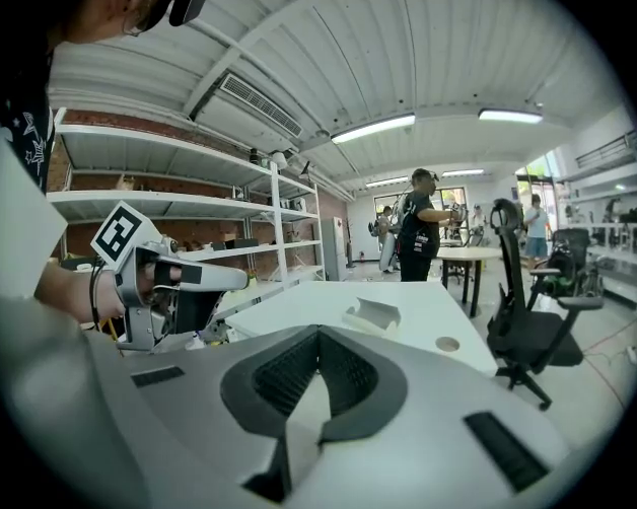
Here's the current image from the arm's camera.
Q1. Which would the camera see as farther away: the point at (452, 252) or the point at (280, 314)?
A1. The point at (452, 252)

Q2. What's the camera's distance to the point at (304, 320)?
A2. 50.0cm

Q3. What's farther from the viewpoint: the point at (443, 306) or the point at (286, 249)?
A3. The point at (286, 249)

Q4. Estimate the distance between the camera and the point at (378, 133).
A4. 230.6cm

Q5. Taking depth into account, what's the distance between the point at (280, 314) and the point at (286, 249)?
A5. 230.3cm

